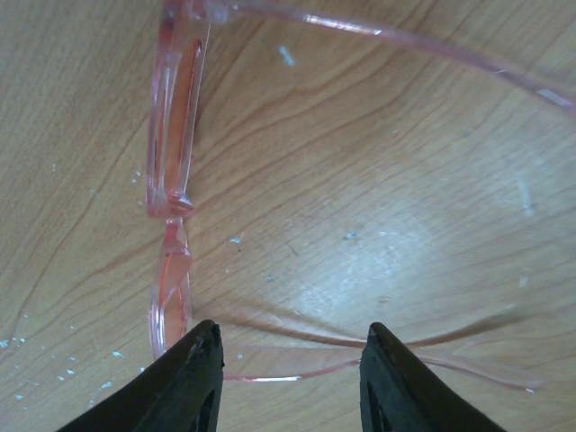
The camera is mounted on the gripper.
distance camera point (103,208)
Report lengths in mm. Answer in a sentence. The camera is separated from point (103,208) by 154 mm.
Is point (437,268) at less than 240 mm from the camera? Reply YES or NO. YES
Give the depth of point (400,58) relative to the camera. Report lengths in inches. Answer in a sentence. The camera sees point (400,58) at a depth of 4.2 in.
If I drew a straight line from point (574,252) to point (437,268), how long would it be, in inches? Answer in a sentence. Between point (574,252) and point (437,268), the distance is 1.9 in.
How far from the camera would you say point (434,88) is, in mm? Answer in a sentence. Point (434,88) lies at roughly 110 mm from the camera.
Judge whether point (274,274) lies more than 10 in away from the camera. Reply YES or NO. NO
